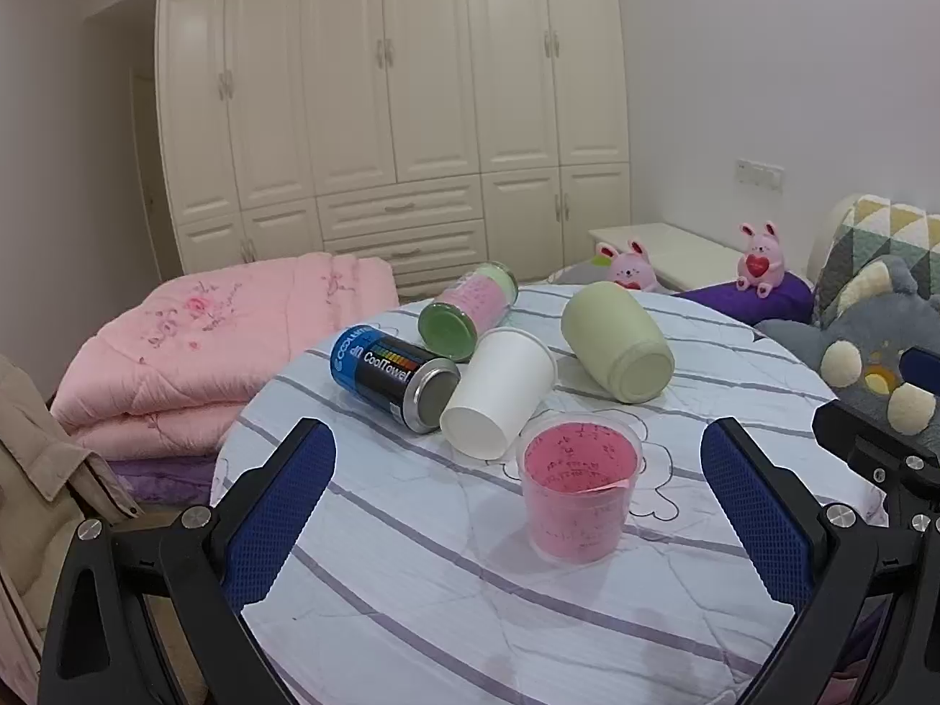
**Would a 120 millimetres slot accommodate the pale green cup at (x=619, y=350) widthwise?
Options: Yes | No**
Yes

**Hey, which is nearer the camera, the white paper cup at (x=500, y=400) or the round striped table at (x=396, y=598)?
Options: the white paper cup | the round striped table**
the round striped table

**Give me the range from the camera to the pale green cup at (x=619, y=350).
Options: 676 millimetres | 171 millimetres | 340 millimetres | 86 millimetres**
340 millimetres

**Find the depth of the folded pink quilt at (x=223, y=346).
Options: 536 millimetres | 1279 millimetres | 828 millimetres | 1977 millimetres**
828 millimetres

